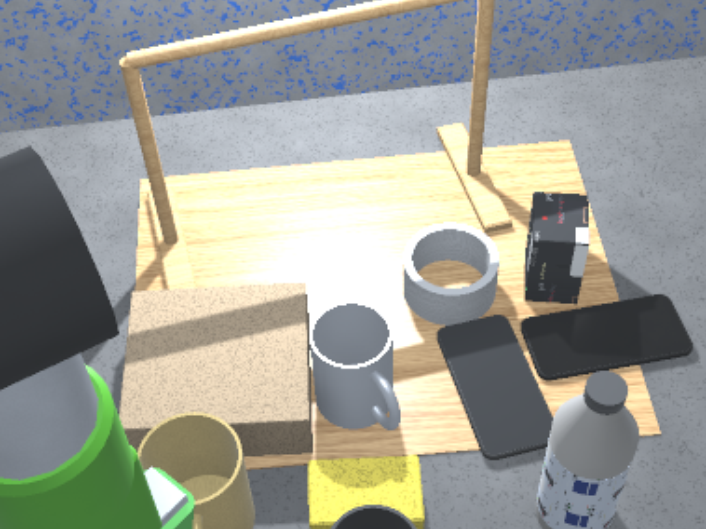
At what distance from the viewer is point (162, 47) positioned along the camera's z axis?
37.88 inches

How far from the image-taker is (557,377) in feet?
3.374

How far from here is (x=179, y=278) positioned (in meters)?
1.111

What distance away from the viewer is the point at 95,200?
1206 millimetres

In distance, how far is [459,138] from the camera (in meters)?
1.229

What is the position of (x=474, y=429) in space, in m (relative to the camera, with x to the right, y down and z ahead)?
(0.109, 0.149, 0.993)

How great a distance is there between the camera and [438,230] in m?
1.094

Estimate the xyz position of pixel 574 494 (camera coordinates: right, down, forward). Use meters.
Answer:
(0.174, 0.181, 0.863)

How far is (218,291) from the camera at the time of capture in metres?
1.040

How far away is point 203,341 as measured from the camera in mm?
1002

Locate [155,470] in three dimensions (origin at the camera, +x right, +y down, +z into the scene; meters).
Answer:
(-0.088, 0.091, 0.479)

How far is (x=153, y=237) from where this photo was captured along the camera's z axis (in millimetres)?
1165
